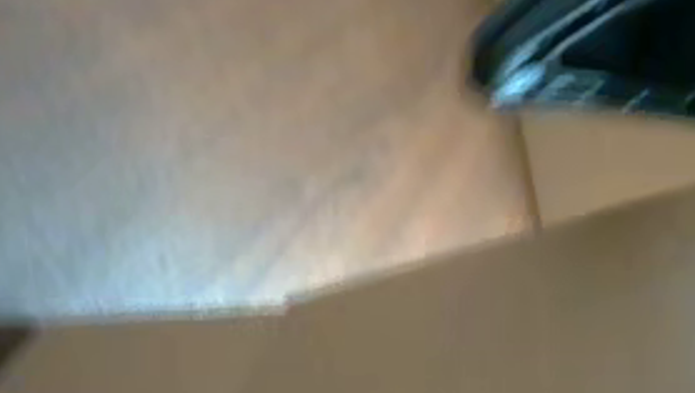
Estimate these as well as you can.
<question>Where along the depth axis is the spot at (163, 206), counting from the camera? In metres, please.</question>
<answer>0.351 m</answer>
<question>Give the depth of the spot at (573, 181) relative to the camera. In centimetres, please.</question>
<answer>92.9 cm</answer>
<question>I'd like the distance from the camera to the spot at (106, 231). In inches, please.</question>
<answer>12.6 in</answer>
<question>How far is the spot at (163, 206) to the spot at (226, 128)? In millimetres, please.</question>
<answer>62 mm</answer>
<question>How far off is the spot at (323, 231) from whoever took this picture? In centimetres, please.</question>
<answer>47.2 cm</answer>
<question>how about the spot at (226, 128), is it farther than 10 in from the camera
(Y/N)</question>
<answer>Y</answer>
